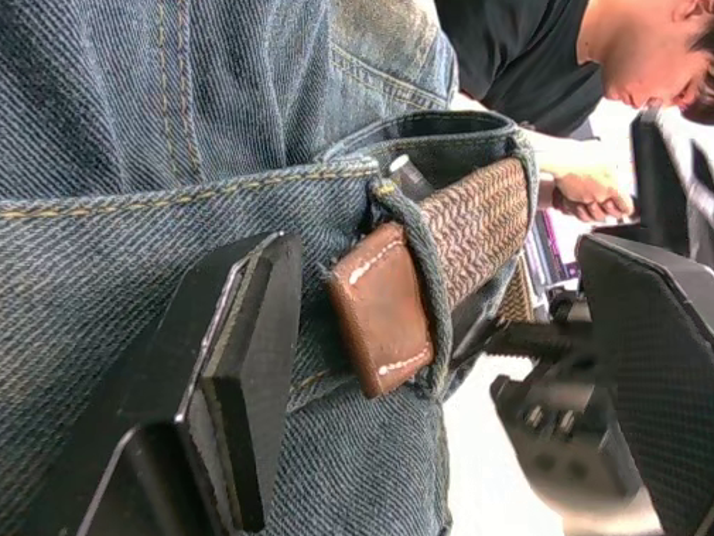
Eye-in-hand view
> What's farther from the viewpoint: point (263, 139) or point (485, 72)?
Point (485, 72).
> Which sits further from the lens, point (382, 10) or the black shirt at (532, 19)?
The black shirt at (532, 19).
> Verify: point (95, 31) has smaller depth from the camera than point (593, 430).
Yes.
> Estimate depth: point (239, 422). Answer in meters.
Approximately 0.065 m.
